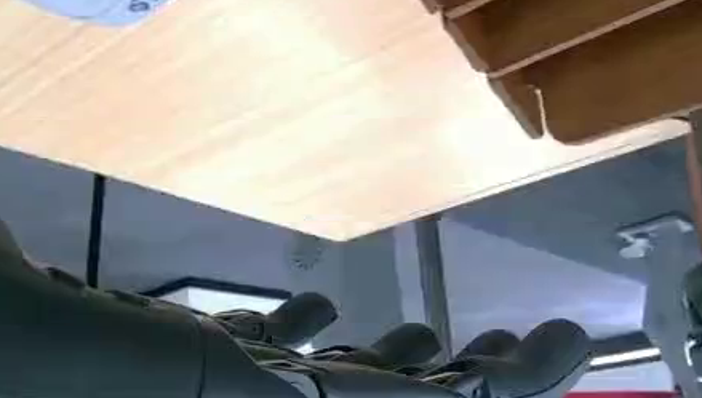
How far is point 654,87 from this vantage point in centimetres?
20.1

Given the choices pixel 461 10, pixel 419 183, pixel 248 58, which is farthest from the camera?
pixel 419 183

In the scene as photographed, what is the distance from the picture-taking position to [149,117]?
0.477 metres

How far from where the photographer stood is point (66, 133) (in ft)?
1.612

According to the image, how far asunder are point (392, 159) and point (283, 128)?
0.105 meters

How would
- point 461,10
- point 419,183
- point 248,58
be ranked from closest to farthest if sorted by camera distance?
point 461,10 < point 248,58 < point 419,183

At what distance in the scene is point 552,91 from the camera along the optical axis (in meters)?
0.224

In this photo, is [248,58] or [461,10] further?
[248,58]

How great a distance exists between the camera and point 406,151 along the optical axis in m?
0.552

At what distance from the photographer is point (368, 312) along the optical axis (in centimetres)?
157.2

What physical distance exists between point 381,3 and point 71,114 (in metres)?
0.225

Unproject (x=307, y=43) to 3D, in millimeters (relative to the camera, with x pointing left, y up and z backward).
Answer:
(24, 90, -403)

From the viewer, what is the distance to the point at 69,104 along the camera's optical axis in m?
0.454

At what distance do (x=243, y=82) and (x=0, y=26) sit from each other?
133 millimetres

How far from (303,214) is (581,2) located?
500 millimetres

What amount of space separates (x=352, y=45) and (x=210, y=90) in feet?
0.333

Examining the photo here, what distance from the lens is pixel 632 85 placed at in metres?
0.206

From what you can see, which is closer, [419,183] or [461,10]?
[461,10]

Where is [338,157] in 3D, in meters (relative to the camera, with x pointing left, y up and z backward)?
(0.009, 0.033, -0.553)

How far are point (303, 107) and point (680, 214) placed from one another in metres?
3.271

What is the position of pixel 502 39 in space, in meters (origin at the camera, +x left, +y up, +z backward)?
(-0.047, 0.049, -0.209)

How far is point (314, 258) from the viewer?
1.640 m
